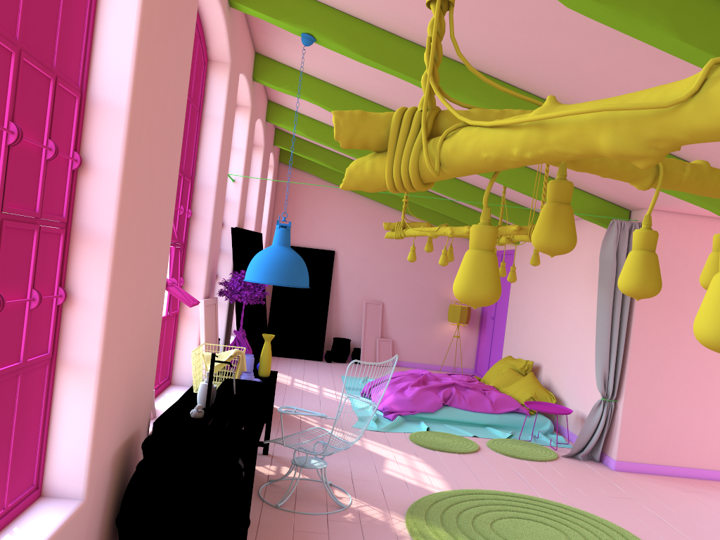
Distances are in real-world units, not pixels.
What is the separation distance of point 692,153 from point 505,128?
4.53 m

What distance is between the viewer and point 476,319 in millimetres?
12920

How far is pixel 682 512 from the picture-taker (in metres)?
5.78

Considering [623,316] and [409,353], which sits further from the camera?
[409,353]

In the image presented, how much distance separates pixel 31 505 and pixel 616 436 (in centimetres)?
611

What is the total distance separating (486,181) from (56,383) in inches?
268

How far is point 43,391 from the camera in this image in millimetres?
2744

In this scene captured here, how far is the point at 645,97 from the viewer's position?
968mm

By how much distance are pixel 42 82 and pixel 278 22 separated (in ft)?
9.45

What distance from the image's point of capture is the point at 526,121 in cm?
111

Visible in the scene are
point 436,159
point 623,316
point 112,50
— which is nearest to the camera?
point 436,159

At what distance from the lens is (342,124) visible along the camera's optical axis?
4.67 feet

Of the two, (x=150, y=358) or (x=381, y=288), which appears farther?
(x=381, y=288)

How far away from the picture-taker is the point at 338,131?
143cm

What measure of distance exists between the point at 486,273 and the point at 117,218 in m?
2.06

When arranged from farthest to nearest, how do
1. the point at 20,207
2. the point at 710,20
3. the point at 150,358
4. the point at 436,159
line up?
the point at 150,358 > the point at 710,20 > the point at 20,207 > the point at 436,159

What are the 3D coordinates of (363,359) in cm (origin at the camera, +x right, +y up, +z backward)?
(8, -165, -1246)

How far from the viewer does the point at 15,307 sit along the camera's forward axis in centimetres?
237

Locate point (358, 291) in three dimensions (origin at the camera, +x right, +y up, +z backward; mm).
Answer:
(-22, -291, -12716)

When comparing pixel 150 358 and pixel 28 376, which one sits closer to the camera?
pixel 28 376

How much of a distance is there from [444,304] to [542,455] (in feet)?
19.6

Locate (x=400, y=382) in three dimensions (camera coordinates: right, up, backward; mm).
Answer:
(584, -1526, -9009)

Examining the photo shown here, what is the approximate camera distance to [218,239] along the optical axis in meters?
5.78
